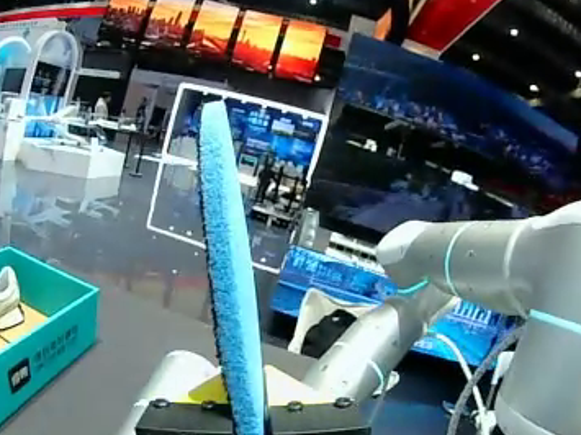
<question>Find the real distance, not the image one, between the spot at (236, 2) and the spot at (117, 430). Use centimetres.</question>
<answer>roughly 736.3 centimetres</answer>
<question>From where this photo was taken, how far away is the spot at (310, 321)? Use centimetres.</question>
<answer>Close to 168.0 centimetres.</answer>
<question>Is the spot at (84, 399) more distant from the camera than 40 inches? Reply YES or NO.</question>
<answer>NO</answer>
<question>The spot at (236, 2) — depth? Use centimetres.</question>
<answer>That's 601.9 centimetres.</answer>
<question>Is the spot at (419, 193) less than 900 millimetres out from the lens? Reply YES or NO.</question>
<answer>NO</answer>
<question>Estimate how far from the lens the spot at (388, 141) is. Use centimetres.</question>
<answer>226.9 centimetres, roughly.</answer>
